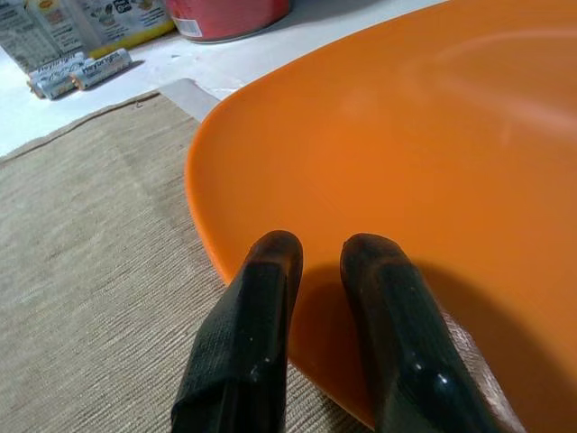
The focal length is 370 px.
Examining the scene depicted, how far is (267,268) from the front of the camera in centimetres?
7.6

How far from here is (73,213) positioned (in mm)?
171

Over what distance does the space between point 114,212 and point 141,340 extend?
0.071m

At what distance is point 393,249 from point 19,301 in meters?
0.142

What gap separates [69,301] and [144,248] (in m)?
0.032

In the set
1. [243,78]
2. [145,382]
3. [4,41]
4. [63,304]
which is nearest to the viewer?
[145,382]

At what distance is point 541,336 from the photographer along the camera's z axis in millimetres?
92

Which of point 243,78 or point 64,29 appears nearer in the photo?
point 243,78

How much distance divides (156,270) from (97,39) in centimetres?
27.4

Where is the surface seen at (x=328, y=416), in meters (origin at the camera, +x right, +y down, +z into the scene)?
(0.009, 0.049, 0.089)

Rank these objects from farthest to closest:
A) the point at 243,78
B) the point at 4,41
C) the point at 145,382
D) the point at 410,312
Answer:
the point at 4,41
the point at 243,78
the point at 145,382
the point at 410,312

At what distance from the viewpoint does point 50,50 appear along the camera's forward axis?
30.6 centimetres

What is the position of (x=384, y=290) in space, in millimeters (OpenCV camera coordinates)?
(18, 14, 70)

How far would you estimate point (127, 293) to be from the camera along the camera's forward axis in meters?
0.131

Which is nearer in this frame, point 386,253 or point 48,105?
point 386,253

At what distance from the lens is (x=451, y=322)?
0.071m

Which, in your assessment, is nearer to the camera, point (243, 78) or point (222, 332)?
point (222, 332)

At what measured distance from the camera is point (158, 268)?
5.33 inches

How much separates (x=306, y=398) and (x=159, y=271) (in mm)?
71

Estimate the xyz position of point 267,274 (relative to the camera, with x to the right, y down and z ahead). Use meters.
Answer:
(-0.005, 0.011, 0.074)

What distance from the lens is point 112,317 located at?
12.5 centimetres

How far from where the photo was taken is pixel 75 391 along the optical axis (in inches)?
4.31
